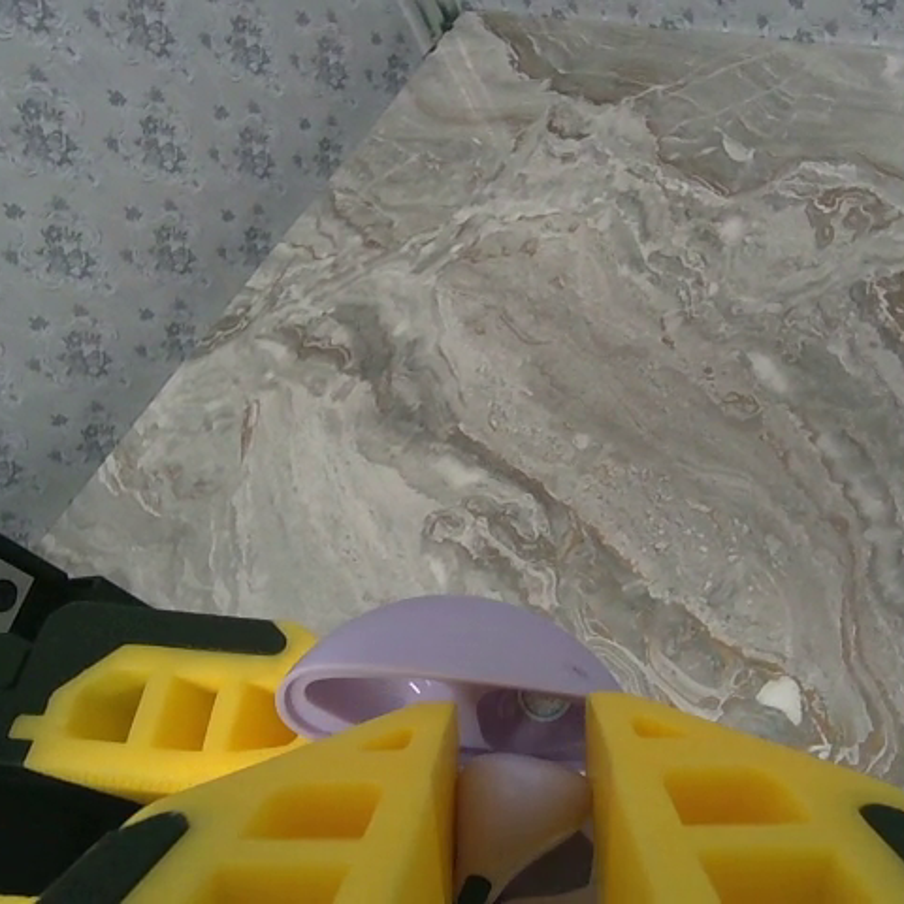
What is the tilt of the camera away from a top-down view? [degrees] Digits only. 37
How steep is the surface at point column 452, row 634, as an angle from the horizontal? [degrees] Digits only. 43
